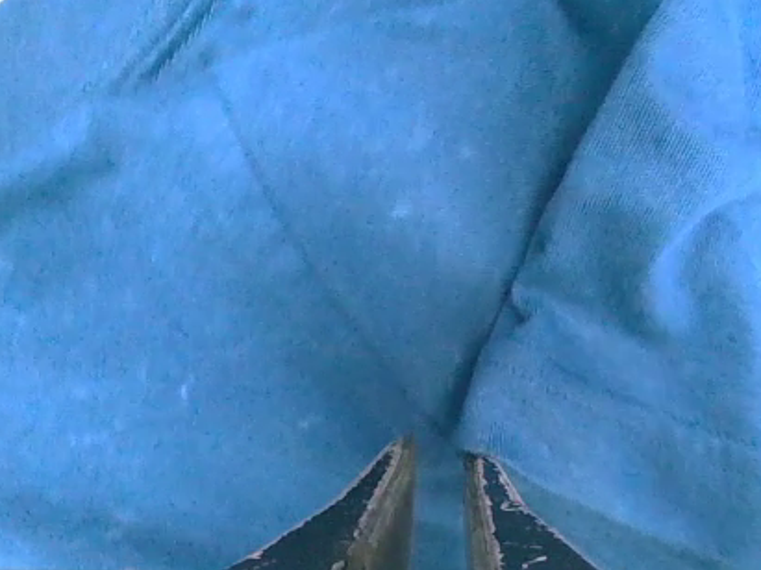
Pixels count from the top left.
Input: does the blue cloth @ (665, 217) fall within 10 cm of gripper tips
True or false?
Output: True
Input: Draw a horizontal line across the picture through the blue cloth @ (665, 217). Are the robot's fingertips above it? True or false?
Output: False
